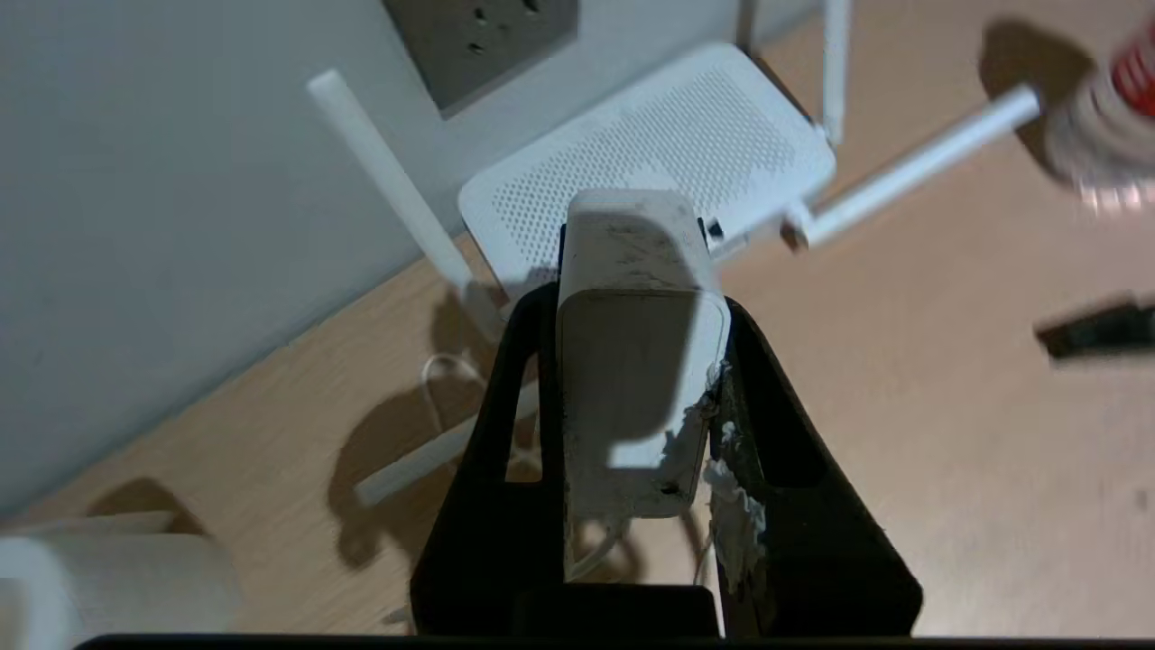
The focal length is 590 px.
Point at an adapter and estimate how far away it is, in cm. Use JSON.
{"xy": [636, 343], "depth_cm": 10.1}
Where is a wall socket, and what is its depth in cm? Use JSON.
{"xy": [483, 37], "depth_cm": 26.4}
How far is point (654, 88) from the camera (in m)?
0.35
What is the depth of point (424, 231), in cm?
26.6
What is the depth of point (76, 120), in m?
0.21
